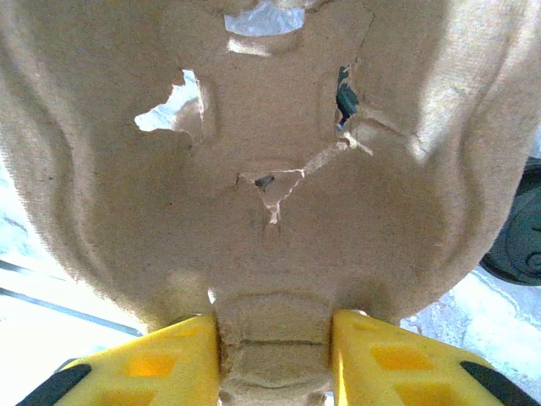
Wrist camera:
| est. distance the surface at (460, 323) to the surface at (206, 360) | 0.303m |
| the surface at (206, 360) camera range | 0.072m |
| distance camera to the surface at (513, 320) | 0.293m |
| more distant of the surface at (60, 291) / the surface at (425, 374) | the surface at (60, 291) |
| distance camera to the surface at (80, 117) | 0.068m |
